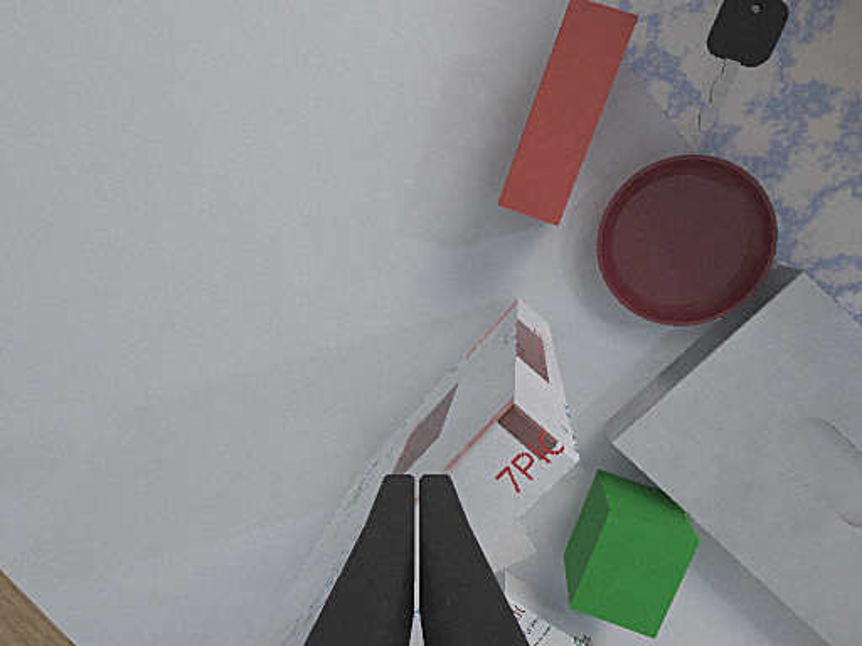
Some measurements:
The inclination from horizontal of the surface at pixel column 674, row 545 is 0 deg.
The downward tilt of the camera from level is 76 deg.
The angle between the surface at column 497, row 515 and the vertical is 90 deg.
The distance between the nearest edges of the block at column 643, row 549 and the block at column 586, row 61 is 5 in.
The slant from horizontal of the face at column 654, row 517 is 89 deg.
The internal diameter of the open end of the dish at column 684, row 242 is 3 in.
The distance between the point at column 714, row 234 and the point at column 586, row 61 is 4 in.
